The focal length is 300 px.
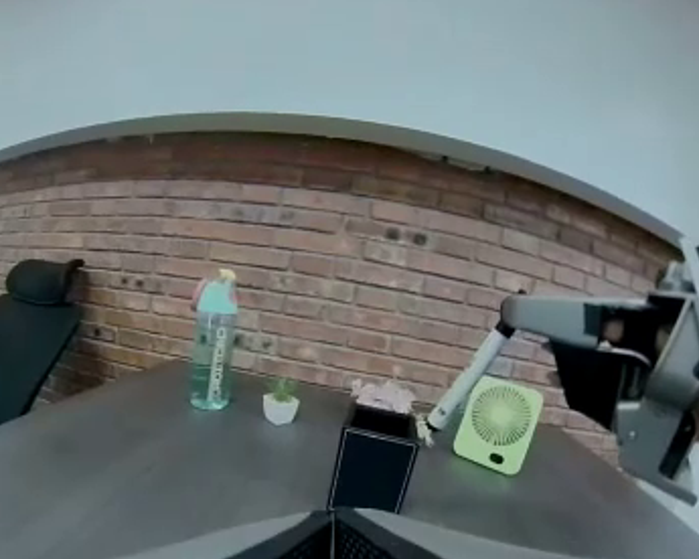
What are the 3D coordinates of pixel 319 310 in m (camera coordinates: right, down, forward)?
(-0.084, 0.085, 0.844)

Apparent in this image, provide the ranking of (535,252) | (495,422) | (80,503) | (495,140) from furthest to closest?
(535,252) → (495,140) → (495,422) → (80,503)

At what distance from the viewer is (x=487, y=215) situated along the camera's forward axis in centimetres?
85.3

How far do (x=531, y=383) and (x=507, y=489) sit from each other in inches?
19.48

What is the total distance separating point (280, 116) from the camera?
2.492ft

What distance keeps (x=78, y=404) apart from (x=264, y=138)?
82.5cm

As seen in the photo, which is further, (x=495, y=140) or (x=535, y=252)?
(x=535, y=252)

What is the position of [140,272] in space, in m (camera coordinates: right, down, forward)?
(-0.655, -0.051, 0.872)

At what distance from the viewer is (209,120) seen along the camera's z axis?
79.1 centimetres

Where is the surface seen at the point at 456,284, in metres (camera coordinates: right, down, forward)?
(0.298, 0.007, 0.839)

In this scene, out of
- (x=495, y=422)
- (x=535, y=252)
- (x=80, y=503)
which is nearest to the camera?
(x=80, y=503)

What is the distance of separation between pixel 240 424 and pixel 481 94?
950 mm

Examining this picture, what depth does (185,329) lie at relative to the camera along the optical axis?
851mm

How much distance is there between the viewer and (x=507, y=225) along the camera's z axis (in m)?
0.849

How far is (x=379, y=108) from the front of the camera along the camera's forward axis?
29.15 inches

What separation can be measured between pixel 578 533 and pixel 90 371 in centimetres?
139.4

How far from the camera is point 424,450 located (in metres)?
0.517

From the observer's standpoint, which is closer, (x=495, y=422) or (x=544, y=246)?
(x=495, y=422)

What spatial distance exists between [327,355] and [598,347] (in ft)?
2.400

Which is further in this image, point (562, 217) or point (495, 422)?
point (562, 217)

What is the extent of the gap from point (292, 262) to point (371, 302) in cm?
24.6

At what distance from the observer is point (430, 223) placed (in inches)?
33.67

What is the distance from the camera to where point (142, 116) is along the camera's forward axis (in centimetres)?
76.5
